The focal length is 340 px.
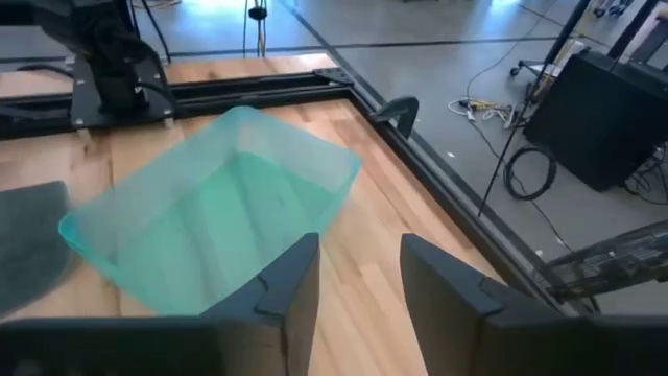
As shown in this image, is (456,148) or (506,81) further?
(506,81)

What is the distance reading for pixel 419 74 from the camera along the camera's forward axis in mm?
2691

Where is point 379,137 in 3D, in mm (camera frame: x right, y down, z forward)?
(78, -86, 559)

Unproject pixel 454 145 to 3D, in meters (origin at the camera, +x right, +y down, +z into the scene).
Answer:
(0.752, -0.270, 2.078)

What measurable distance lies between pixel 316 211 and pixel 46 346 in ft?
1.29

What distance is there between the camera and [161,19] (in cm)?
274.5

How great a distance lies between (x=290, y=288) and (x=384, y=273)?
32.6 centimetres

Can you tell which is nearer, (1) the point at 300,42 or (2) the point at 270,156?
(2) the point at 270,156

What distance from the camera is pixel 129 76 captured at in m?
0.45

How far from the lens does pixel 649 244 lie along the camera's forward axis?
3.545ft

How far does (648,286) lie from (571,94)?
42.08 inches

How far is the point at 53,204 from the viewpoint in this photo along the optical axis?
37.5 cm

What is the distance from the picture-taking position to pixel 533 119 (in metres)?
2.17

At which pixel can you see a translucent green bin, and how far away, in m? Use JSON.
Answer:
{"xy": [220, 218], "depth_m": 0.396}

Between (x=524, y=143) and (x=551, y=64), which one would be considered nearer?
(x=524, y=143)

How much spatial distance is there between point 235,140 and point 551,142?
2.25 m

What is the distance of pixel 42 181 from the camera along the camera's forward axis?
0.39m

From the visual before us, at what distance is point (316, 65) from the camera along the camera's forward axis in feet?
2.28
